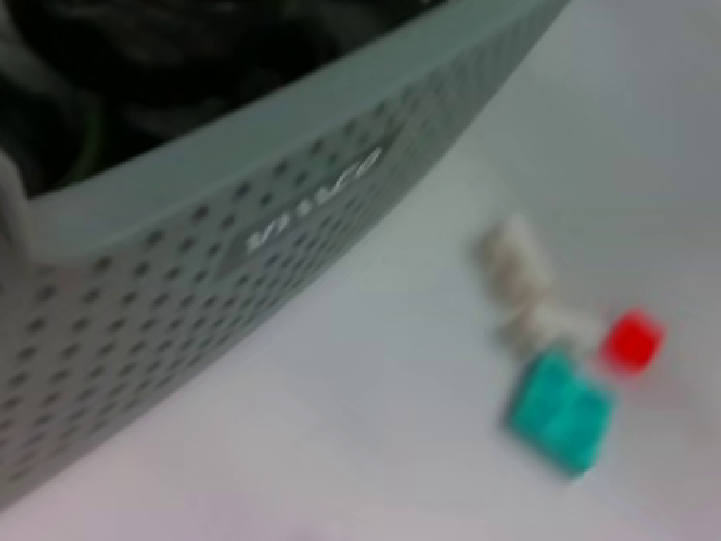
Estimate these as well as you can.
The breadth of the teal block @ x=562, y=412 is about 3 cm.
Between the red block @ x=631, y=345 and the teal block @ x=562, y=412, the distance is 5 cm.
